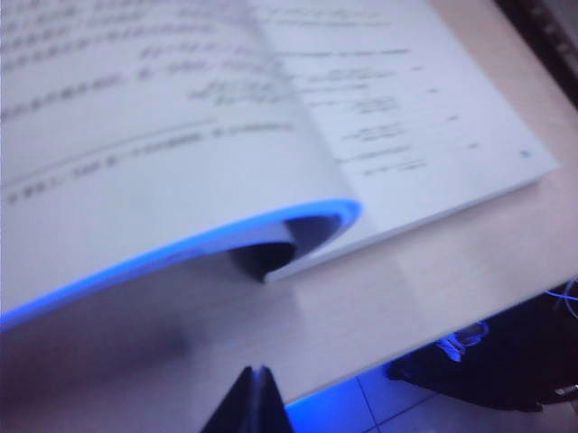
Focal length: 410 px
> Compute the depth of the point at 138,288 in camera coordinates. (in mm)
140 millimeters.
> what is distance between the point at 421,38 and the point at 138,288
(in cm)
23.1 centimeters.
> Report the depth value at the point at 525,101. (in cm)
29.1 centimeters.
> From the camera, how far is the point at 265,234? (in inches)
4.3 inches.
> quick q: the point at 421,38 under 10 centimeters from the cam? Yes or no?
No.
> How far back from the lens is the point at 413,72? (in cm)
24.5 centimeters.
